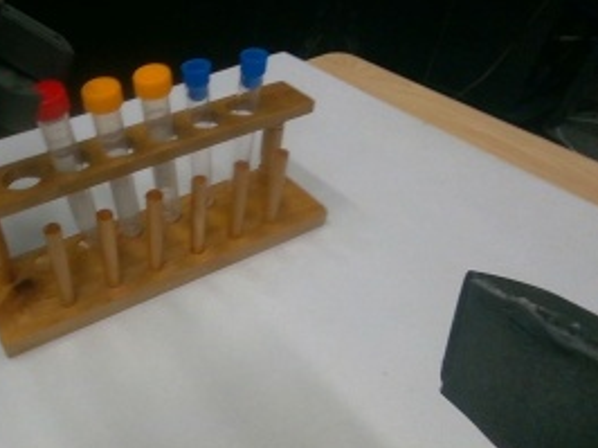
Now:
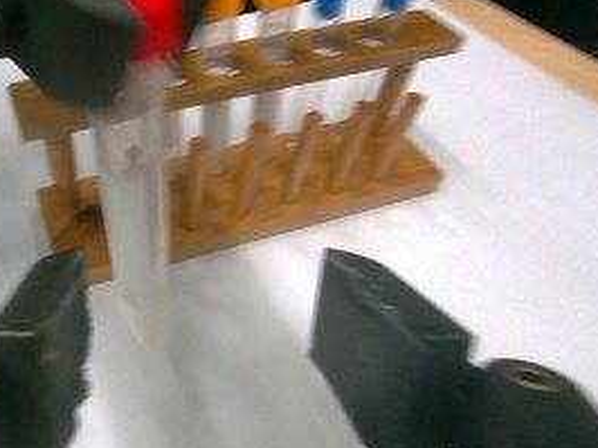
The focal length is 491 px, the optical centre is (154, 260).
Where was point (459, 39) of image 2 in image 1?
[313, 101]
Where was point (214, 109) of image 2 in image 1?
[119, 183]
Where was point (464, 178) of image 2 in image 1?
[346, 210]
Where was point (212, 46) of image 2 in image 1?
[107, 133]
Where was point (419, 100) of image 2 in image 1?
[286, 154]
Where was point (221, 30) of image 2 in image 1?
[112, 120]
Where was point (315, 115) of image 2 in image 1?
[201, 178]
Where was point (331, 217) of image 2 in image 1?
[238, 259]
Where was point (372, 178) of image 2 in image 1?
[266, 221]
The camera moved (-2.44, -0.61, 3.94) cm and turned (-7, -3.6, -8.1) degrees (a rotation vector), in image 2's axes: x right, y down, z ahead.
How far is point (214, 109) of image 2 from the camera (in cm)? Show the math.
In image 1: (119, 183)
Lens distortion: small
Corrected for the turn = (119, 183) rotated by (7, 3.6, 8.1) degrees = (165, 118)
Disparity in x = 165 - 214 = -49 px
Pixels from centre = 165 - 154 = 11 px
Depth = (focal length * move right - pixels from centre * move ahead) / disparity = (491 * (-2.44) - 11 * 3.94) / (-49) = (-1198.04 - 43.34) / (-49) = -1241.38 / (-49) = 25.3 cm
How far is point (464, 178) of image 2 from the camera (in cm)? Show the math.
In image 1: (346, 210)
Lens distortion: small
Corrected for the turn = (346, 210) rotated by (7, 3.6, 8.1) degrees = (396, 178)
Disparity in x = 396 - 464 = -68 px
Pixels from centre = 396 - 154 = 242 px
Depth = (focal length * move right - pixels from centre * move ahead) / disparity = (491 * (-2.44) - 242 * 3.94) / (-68) = (-1198.04 - 953.48) / (-68) = -2151.52 / (-68) = 31.6 cm
